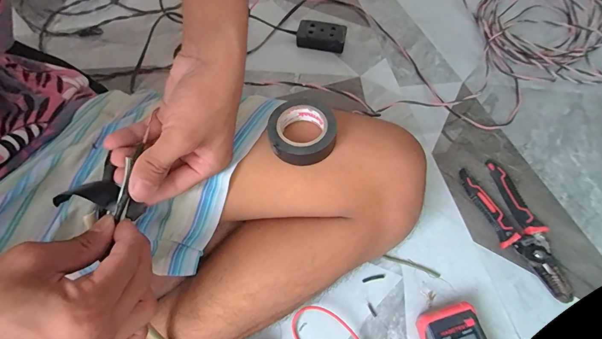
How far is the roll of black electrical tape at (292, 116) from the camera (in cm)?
29.2
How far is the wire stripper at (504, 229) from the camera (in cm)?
40.3
